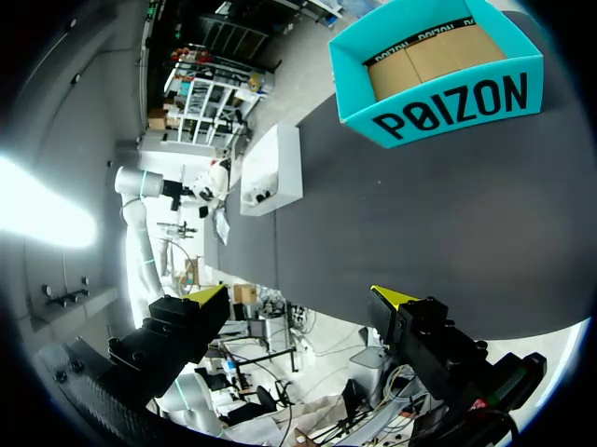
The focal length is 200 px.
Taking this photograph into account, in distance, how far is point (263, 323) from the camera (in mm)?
1906

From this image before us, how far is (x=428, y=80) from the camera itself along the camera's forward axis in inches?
11.31

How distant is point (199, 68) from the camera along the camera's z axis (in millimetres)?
2237

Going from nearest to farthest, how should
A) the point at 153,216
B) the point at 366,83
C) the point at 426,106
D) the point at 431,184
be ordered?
1. the point at 426,106
2. the point at 431,184
3. the point at 366,83
4. the point at 153,216

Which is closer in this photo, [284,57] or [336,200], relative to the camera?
[336,200]

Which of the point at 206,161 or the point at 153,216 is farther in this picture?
the point at 206,161

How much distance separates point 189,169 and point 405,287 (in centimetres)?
551.8

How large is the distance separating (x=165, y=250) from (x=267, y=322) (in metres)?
1.26

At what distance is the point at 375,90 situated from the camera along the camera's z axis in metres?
0.41

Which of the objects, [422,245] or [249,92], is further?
[249,92]

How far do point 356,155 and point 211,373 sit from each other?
5.71 metres

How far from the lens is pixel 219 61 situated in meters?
2.46

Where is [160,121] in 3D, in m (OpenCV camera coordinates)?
(-3.422, -2.412, 3.521)

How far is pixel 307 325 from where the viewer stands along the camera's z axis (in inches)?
72.08

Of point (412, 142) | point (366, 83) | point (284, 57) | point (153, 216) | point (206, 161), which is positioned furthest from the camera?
point (206, 161)

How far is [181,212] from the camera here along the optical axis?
13.032ft

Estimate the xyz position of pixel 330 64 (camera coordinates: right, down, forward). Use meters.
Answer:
(0.347, -1.760, 1.719)

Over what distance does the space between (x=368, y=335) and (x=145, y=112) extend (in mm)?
5815

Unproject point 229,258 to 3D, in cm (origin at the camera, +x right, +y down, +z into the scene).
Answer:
(-54.3, 30.2, 144.5)

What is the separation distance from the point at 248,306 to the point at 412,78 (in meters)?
2.71

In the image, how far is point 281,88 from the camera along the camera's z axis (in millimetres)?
2663

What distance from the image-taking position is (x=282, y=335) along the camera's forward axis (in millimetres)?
1926

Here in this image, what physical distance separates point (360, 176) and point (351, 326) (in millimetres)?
1360
